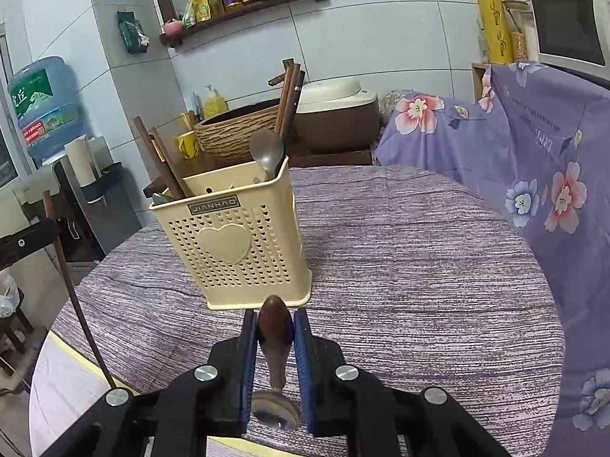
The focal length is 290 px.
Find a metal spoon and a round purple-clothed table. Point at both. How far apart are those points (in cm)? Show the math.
Metal spoon: pixel (267, 148), depth ≈ 28.9 cm
Round purple-clothed table: pixel (417, 278), depth ≈ 30.9 cm
Offset in the image plane ≈ 22.1 cm
Depth offset = 30.9 - 28.9 = 2.0 cm
Straight-line distance = √(offset in the image plane² + depth offset²) = √(22.1² + 2.0²) = 22.2 cm
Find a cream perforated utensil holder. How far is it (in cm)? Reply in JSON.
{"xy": [241, 240], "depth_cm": 28.8}
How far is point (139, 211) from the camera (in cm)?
116.1
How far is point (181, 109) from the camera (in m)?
1.21
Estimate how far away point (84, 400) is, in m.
0.27
